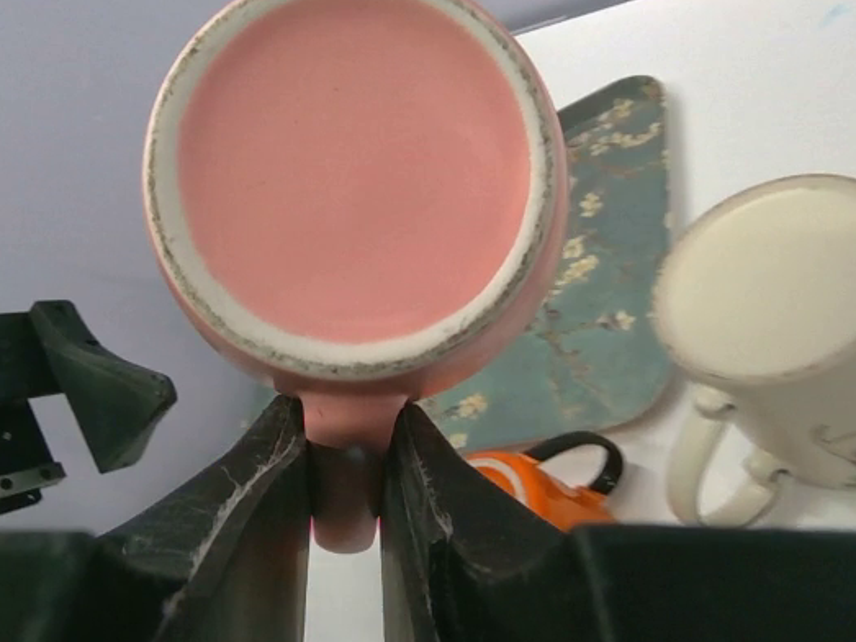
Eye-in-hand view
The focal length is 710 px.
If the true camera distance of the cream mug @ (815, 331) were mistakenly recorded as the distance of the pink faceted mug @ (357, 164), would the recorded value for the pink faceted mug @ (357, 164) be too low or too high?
Too high.
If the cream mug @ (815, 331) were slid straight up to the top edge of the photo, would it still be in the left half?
No.
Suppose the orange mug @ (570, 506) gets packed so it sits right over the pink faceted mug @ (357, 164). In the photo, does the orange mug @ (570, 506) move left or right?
Left.
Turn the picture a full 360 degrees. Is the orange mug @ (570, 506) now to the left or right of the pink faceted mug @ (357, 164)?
Right.
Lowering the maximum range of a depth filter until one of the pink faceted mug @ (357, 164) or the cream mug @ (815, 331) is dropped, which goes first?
The cream mug.
